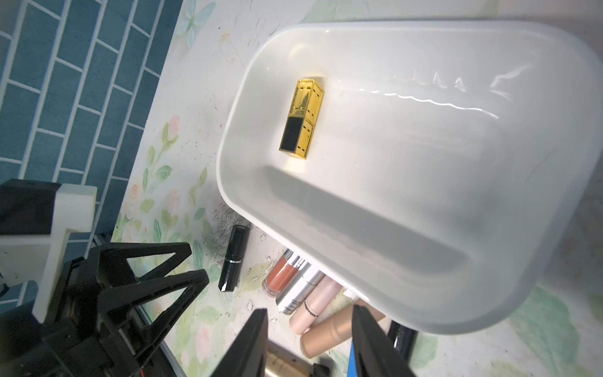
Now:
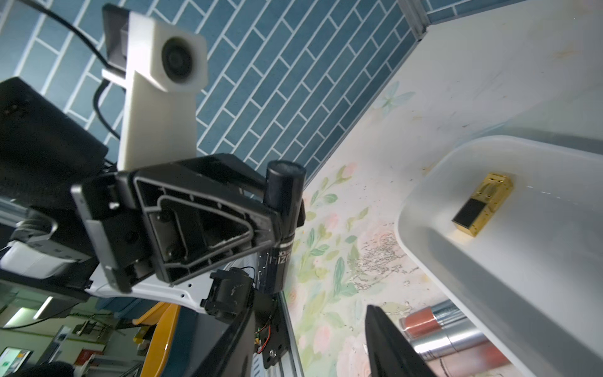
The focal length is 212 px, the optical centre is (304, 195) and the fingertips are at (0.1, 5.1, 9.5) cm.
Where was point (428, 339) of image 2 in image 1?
[290, 287]
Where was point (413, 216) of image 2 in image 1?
[241, 159]
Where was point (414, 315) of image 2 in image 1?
[275, 268]
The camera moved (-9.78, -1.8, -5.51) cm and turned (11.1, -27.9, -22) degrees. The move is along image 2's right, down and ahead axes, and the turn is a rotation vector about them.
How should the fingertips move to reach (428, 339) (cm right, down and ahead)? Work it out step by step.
In image 1: (290, 287)
Lens distortion: small
Corrected for the turn = (290, 287) rotated by (-11.1, 27.9, 22) degrees = (351, 354)
Shift in x = 351 - 428 = -77 px
Pixels from centre = 351 - 304 = 47 px
Depth = (focal length * move right - pixels from centre * move ahead) / shift = (212 * (-9.78) - 47 * (-5.51)) / (-77) = (-2073.36 - (-258.97)) / (-77) = -1814.39 / (-77) = 23.6 cm
Right of the camera ≈ 13.8 cm
Down from the camera ≈ 15.0 cm
From the fingertips = (right, down, depth) - fingertips = (13.8, 15.0, 23.6) - (0.1, 5.1, 9.5) = (13.7, 9.9, 14.1) cm
If I closed now, would that point be between the fingertips? no
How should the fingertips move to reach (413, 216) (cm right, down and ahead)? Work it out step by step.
In image 1: (241, 159)
Lens distortion: small
Corrected for the turn = (241, 159) rotated by (-11.1, 27.9, 22) degrees = (354, 200)
Shift in x = 354 - 413 = -59 px
Pixels from centre = 354 - 304 = 50 px
Depth = (focal length * move right - pixels from centre * move ahead) / shift = (212 * (-9.78) - 50 * (-5.51)) / (-59) = (-2073.36 - (-275.5)) / (-59) = -1797.86 / (-59) = 30.5 cm
Right of the camera ≈ 15.7 cm
Down from the camera ≈ 2.8 cm
From the fingertips = (right, down, depth) - fingertips = (15.7, 2.8, 30.5) - (0.1, 5.1, 9.5) = (15.6, -2.3, 21.0) cm
If I closed now, would that point be between the fingertips? no
